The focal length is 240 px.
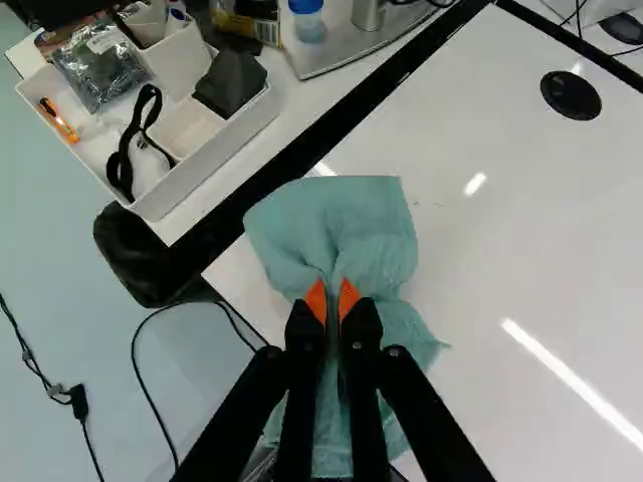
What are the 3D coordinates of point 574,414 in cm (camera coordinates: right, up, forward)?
(22.6, -15.2, 21.2)

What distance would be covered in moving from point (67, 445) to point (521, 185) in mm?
1582

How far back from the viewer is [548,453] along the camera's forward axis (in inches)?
7.98

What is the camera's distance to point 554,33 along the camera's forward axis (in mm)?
355

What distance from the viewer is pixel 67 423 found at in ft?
2.870

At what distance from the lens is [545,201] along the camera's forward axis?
0.274 metres

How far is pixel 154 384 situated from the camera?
0.922m

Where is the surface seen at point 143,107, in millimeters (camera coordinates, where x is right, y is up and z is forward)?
(-279, 212, 353)

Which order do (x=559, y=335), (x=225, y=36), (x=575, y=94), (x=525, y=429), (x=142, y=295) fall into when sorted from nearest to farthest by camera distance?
(x=525, y=429) < (x=559, y=335) < (x=575, y=94) < (x=225, y=36) < (x=142, y=295)

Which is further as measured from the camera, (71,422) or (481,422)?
(71,422)

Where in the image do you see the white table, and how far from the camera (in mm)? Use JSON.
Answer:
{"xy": [481, 230], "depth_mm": 264}

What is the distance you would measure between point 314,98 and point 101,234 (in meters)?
0.728

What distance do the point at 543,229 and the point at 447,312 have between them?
150 mm

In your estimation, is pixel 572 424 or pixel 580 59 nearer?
pixel 572 424

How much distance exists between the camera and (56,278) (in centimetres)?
102.9

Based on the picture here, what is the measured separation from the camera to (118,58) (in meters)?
0.360

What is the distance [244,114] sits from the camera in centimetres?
32.0

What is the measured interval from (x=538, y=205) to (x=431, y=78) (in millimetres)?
215
